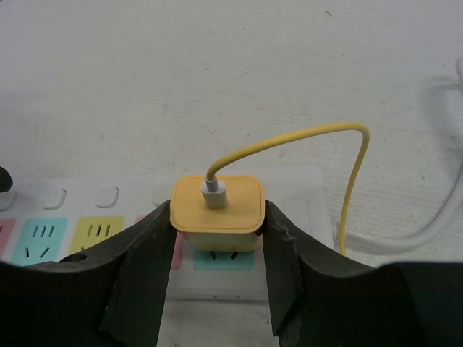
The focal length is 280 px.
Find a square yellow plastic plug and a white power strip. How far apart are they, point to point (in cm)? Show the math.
Square yellow plastic plug: at (228, 229), depth ≈ 12.1 cm
White power strip: at (200, 276), depth ≈ 16.5 cm
Offset in the image plane ≈ 4.0 cm
Depth offset = 16.5 - 12.1 = 4.4 cm
Straight-line distance = √(offset in the image plane² + depth offset²) = √(4.0² + 4.4²) = 5.9 cm
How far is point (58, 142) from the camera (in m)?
0.254
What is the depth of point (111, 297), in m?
0.067
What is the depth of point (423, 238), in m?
0.167
